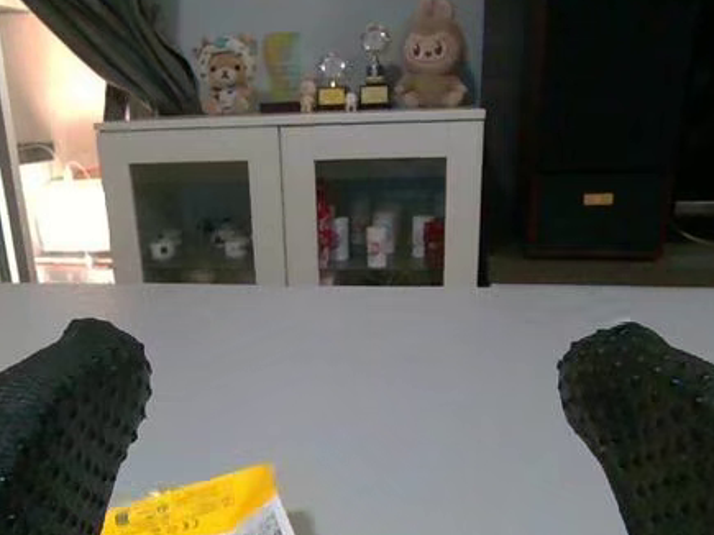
camera to pixel (662,358) distance pls
(Unit: meters) Number only. -> 0.09
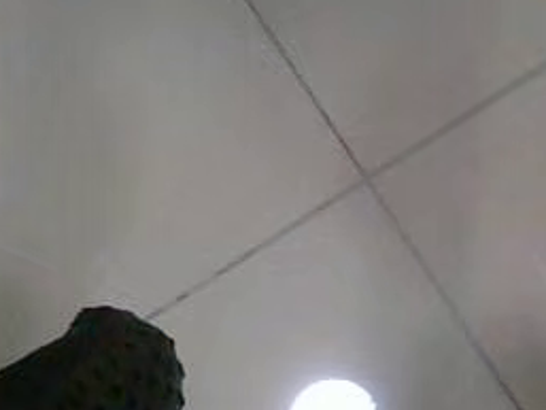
camera to pixel (338,241) distance pls
(Unit: meters) Number only. -> 0.69
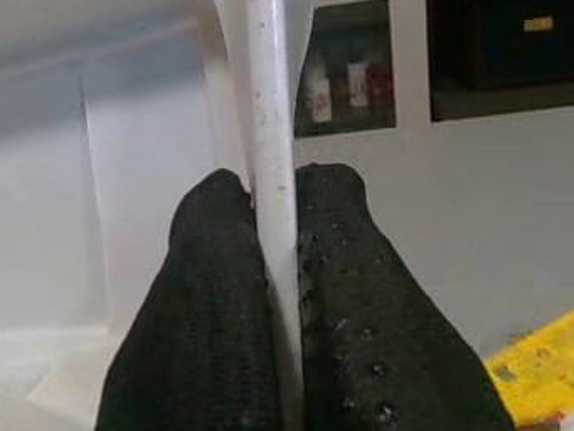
camera to pixel (154,138) distance pls
(Unit: meters) Number only. -> 0.15
